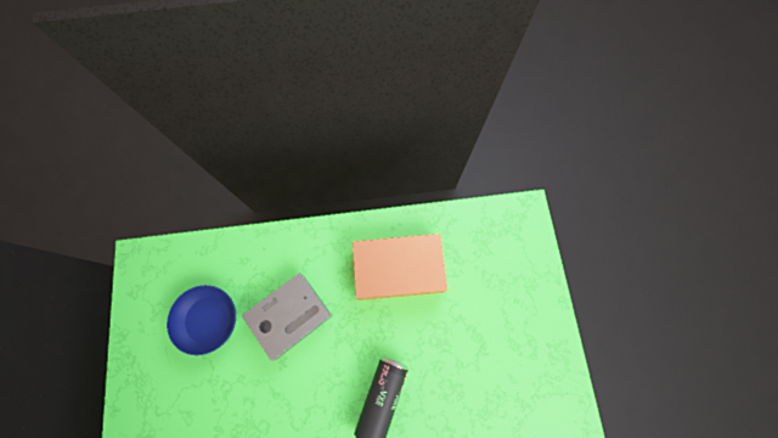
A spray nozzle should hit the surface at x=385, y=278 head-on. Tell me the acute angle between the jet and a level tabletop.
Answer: around 90°
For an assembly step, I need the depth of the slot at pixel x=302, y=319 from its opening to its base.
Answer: around 1.1 centimeters
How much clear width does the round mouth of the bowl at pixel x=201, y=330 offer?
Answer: around 11.8 centimeters
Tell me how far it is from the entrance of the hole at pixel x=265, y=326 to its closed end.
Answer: around 2.7 centimeters
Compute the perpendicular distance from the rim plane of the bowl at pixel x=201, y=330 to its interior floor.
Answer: around 2.6 centimeters
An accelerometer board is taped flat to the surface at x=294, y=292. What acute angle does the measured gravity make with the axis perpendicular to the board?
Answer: around 0°
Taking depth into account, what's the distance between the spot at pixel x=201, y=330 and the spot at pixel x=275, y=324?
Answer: around 14.7 centimeters
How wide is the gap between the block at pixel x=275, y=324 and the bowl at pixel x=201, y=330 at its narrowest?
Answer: around 1.1 centimeters
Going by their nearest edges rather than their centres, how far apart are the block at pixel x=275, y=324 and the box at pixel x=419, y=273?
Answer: around 5.4 centimeters
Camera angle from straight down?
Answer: around 16°
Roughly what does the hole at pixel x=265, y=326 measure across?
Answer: around 2.3 centimeters
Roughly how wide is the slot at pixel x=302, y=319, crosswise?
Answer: around 1.5 centimeters
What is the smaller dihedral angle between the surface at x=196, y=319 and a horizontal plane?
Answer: around 0°
